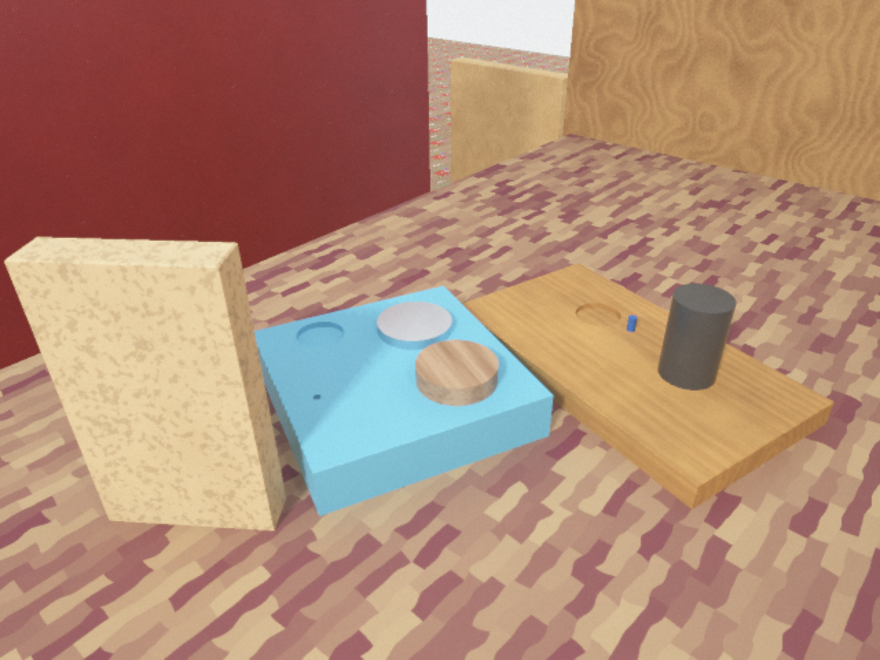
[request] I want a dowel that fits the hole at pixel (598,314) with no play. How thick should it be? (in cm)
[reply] 3
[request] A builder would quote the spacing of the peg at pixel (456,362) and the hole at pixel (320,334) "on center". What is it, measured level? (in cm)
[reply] 10
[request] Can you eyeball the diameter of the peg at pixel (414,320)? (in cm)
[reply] 5
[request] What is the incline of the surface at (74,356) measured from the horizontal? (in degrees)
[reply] 90
